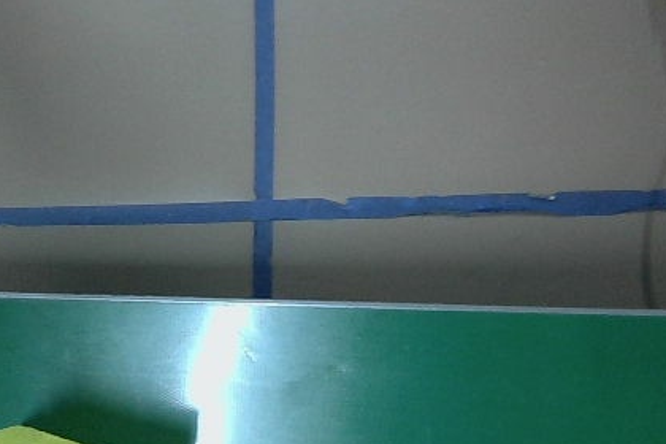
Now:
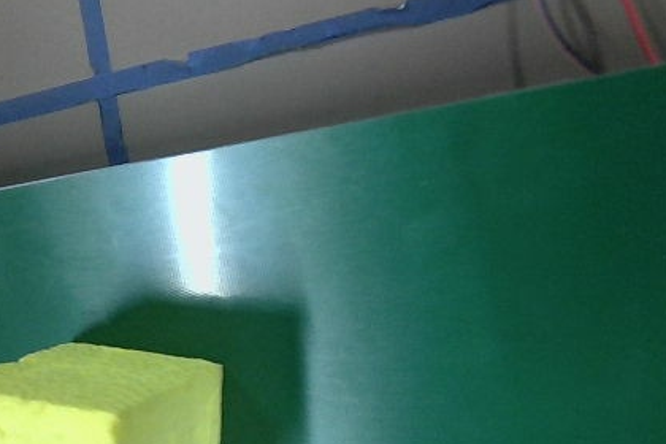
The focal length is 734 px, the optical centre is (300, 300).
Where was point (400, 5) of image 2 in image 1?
[550, 196]
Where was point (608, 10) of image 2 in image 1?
out of view
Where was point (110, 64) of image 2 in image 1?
[272, 192]
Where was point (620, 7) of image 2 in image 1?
out of view
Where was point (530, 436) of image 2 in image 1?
out of view
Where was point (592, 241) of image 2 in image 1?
out of view
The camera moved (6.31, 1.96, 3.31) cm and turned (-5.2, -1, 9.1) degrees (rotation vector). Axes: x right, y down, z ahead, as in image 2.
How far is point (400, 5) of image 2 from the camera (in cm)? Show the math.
Match in image 1: (550, 196)
Lens distortion: small
Corrected for the turn = (550, 196) rotated by (5.2, 1, -9.1) degrees = (544, 86)
Shift in x = 544 - 400 = 144 px
Pixels from centre = 544 - 300 = 244 px
Depth = (focal length · move right - pixels from centre · move ahead) / shift = (734 · 6.31 - 244 · 3.31) / 144 = (4631.54 - 807.64) / 144 = 3823.9 / 144 = 26.6 cm
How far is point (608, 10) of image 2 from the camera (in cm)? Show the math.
Match in image 1: out of view, so can't triangulate
Depth ≈ 24.2 cm
